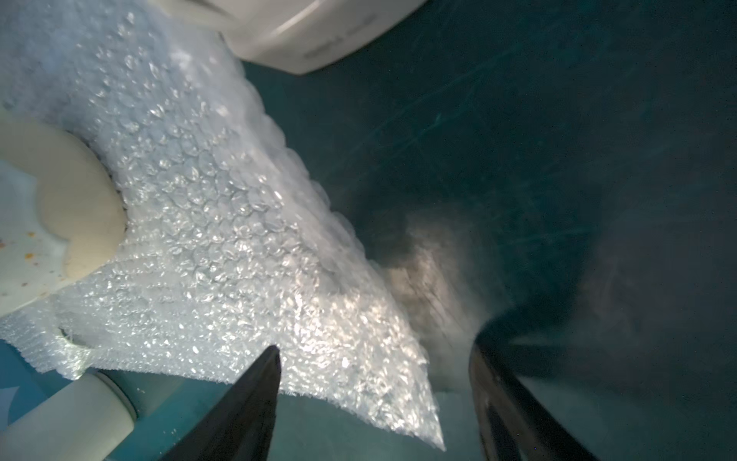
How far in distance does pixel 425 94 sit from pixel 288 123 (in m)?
0.048

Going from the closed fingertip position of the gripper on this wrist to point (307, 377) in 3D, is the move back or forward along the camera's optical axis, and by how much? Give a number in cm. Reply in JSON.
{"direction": "forward", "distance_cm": 3.4}

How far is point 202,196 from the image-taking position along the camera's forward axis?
0.111 metres

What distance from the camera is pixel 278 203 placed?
10.1 centimetres

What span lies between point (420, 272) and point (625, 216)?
0.183 feet

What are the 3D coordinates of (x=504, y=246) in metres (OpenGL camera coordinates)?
(0.041, -0.007, -0.077)

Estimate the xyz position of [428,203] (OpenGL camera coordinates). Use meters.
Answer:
(0.019, 0.006, -0.082)

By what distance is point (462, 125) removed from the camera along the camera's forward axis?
0.232ft

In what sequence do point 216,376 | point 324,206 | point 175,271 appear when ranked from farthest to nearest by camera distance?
point 216,376 → point 175,271 → point 324,206

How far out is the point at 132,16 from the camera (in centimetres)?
9.4

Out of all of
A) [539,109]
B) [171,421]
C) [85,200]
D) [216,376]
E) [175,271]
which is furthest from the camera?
[171,421]

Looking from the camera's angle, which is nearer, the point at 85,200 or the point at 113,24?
the point at 113,24

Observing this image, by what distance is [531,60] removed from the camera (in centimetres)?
6.1

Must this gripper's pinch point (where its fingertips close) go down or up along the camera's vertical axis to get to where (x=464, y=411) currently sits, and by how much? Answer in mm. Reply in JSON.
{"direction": "down", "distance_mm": 20}

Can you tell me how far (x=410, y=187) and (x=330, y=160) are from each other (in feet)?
0.096

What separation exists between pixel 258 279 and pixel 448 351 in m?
0.086

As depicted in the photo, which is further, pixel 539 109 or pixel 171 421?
pixel 171 421

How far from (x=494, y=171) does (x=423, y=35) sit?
3.9 centimetres

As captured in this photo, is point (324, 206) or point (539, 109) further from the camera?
point (324, 206)

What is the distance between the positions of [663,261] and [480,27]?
7.1cm

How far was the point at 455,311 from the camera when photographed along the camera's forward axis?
0.296ft

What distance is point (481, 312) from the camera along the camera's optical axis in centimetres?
8.7

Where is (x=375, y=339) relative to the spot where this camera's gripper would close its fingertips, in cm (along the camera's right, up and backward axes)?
(0.3, 0.6, -1.0)

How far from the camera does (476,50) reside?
0.211ft

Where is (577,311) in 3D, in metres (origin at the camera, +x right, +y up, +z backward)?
(0.061, -0.024, -0.075)

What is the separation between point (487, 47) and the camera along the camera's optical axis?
63 mm

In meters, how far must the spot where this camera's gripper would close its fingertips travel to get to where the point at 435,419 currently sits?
0.043
